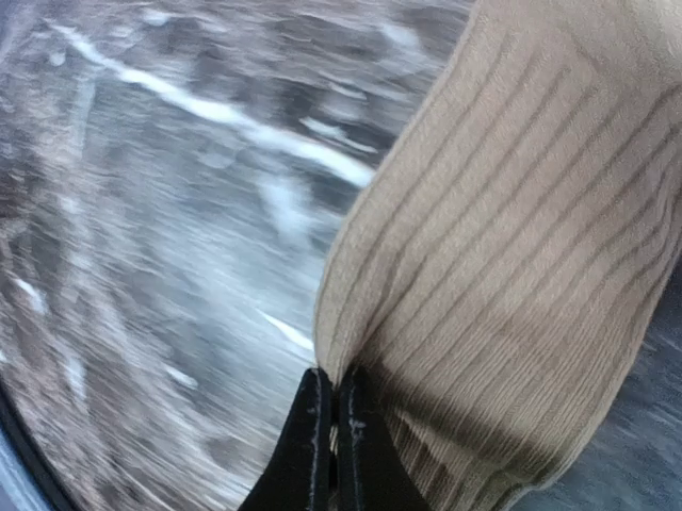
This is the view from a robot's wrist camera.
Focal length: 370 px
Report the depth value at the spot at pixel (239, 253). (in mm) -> 100
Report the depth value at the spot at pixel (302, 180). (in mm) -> 94
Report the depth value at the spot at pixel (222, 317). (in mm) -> 103
